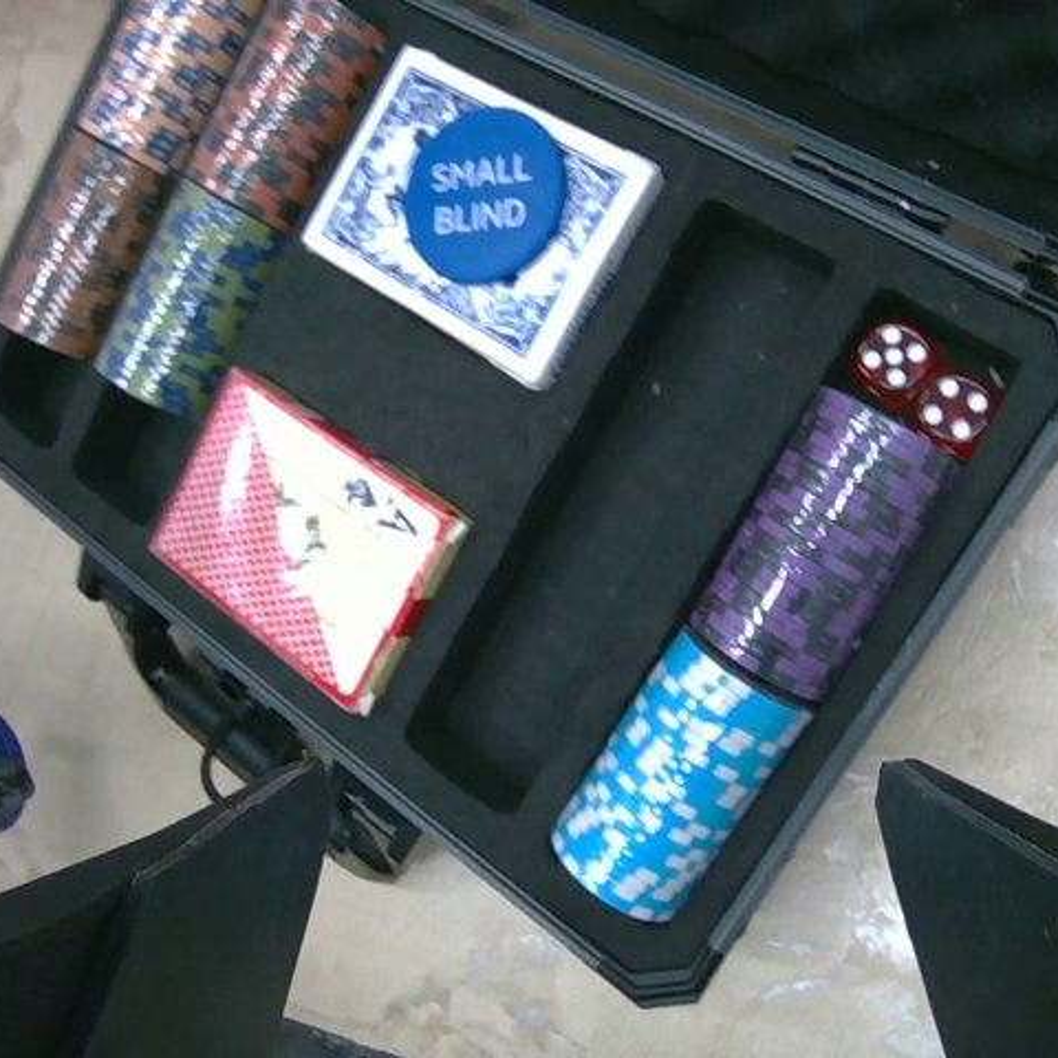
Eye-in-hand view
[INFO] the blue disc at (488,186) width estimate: 1.9 inches
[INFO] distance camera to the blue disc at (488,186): 10.2 inches
